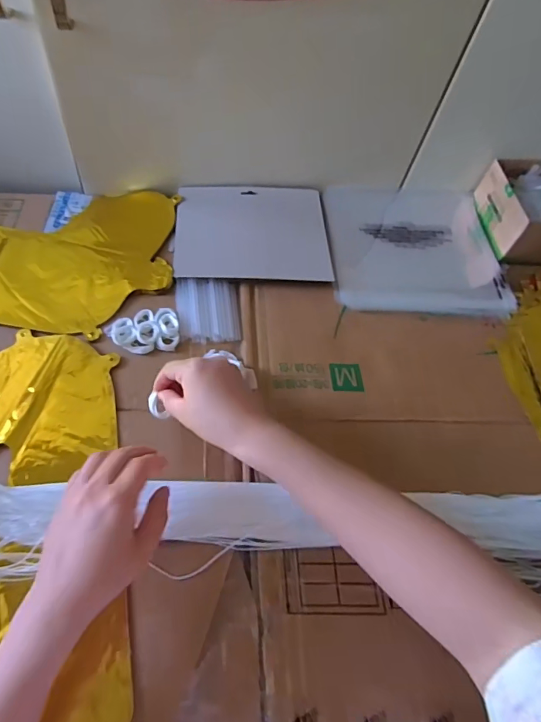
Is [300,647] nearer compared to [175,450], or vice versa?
[300,647]

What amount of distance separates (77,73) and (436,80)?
0.467 meters

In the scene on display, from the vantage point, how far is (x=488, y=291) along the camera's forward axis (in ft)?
2.005

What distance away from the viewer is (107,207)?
60.0cm

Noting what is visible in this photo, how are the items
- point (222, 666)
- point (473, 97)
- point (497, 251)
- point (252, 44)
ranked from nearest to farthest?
point (222, 666) → point (252, 44) → point (497, 251) → point (473, 97)

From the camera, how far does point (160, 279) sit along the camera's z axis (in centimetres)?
54.1

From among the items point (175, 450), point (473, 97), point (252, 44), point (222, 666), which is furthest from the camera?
point (473, 97)

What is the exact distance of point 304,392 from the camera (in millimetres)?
509

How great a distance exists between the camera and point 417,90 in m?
0.565

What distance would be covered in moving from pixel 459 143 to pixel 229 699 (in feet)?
2.652

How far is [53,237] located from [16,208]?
87 millimetres

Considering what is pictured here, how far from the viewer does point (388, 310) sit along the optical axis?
571 mm

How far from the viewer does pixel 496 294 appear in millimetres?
611

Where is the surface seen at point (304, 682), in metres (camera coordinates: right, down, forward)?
(0.022, 0.250, 0.401)

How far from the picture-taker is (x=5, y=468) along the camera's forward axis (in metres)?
0.420

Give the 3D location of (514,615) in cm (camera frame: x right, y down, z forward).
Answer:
(14.5, 15.1, 32.4)

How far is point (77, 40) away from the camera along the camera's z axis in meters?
0.542

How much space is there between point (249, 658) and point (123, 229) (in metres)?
0.481

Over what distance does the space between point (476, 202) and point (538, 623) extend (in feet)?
1.788

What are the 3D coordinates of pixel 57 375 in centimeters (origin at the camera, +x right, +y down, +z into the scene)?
(-22.7, 1.4, 46.7)

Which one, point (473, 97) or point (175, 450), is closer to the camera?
point (175, 450)

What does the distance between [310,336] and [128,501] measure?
0.291 m

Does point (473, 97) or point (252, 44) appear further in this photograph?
point (473, 97)
